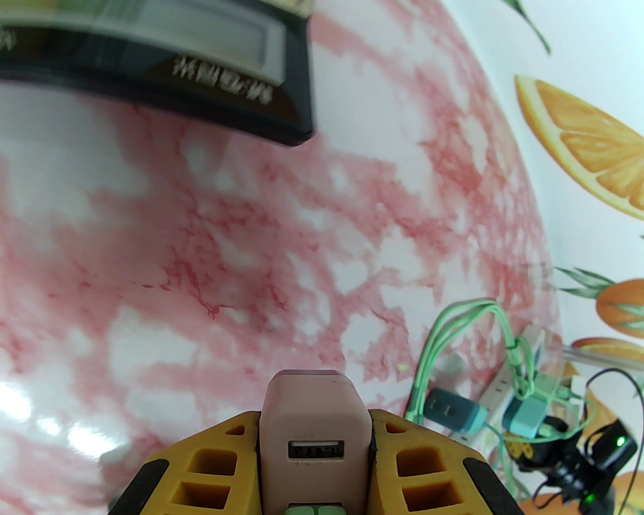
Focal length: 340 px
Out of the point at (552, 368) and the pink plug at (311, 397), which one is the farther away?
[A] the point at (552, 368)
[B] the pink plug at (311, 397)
[A] the point at (552, 368)

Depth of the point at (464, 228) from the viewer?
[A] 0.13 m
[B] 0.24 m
[B] 0.24 m

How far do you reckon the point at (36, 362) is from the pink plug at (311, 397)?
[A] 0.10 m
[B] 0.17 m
[A] 0.10 m

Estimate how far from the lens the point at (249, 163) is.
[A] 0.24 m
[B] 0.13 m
[B] 0.13 m

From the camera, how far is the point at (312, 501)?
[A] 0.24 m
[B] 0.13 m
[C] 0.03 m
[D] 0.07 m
[D] 0.07 m

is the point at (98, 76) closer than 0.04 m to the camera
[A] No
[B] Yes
[A] No

